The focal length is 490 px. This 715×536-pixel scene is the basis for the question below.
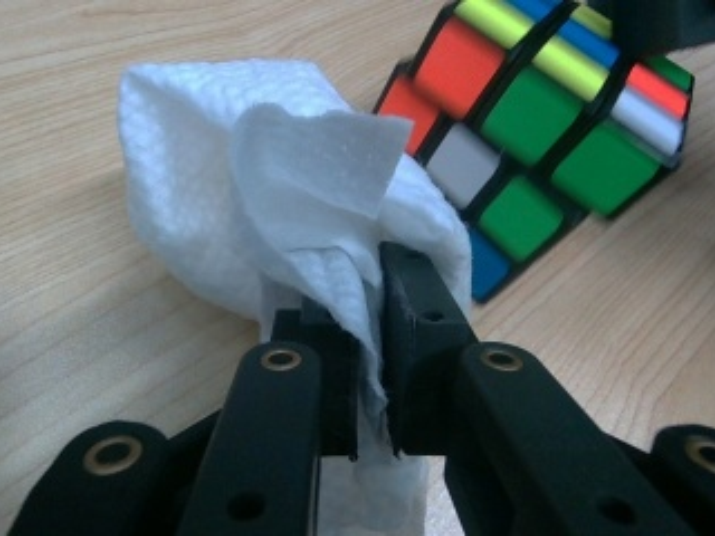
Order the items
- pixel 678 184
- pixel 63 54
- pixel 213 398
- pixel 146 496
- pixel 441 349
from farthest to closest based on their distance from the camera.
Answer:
pixel 678 184 → pixel 63 54 → pixel 213 398 → pixel 441 349 → pixel 146 496

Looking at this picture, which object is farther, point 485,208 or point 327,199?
point 485,208

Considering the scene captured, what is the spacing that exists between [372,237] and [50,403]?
0.083 meters

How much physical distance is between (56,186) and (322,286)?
9.7cm

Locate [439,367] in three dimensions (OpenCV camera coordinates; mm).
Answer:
(12, 15, 75)

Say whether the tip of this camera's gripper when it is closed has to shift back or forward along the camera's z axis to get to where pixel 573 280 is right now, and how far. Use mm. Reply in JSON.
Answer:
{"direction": "forward", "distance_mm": 46}

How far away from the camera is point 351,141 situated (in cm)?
7.8

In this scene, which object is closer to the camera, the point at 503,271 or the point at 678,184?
the point at 503,271

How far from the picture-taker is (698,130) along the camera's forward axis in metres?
0.216

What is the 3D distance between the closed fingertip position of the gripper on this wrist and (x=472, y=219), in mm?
39

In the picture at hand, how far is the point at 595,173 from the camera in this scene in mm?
110

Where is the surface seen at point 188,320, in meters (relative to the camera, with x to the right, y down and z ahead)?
(-0.044, 0.014, 0.122)

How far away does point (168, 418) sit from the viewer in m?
0.110

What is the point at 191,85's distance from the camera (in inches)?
3.00

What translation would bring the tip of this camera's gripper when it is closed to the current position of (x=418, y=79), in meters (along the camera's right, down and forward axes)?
(0.015, -0.054, 0.007)

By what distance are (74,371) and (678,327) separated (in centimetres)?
17.6

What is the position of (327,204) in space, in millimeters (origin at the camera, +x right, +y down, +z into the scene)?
(-5, -11, 81)

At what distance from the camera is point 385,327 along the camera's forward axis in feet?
0.285

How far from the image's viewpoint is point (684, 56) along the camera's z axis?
0.794 ft

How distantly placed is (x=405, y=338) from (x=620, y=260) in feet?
0.405

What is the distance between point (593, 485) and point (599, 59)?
3.78 inches

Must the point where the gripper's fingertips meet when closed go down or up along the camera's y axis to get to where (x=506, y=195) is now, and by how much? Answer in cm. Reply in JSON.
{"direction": "up", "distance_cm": 2.5}

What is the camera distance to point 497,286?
137 mm

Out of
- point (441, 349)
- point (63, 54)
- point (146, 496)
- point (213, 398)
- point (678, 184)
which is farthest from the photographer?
point (678, 184)

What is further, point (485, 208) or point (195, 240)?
point (485, 208)

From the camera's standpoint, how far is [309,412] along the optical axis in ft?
0.193

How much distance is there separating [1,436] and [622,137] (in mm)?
147
